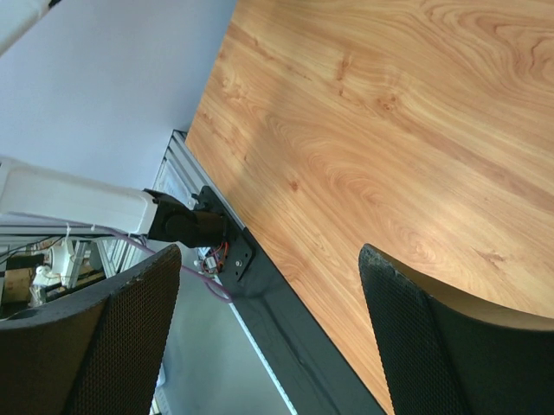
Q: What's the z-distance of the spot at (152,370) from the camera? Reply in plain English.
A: The spot at (152,370) is at a depth of 11.3cm.
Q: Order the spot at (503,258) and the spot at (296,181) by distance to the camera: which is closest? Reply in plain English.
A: For the spot at (503,258) versus the spot at (296,181), closer to the camera is the spot at (503,258).
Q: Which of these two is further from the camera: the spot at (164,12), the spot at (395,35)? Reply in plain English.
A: Of the spot at (164,12) and the spot at (395,35), the more remote from the camera is the spot at (164,12).
